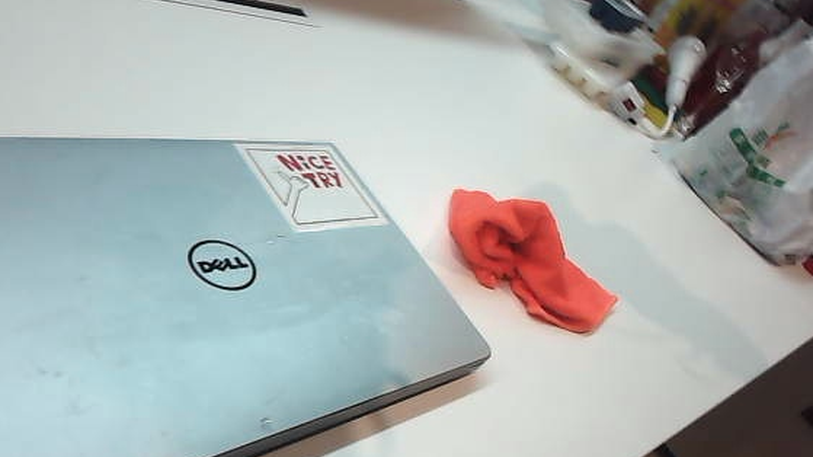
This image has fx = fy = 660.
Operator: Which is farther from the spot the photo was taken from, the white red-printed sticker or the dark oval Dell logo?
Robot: The white red-printed sticker
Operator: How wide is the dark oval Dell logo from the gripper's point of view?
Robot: 1.6 in
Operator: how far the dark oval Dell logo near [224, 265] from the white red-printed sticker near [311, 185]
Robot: 5.0 in
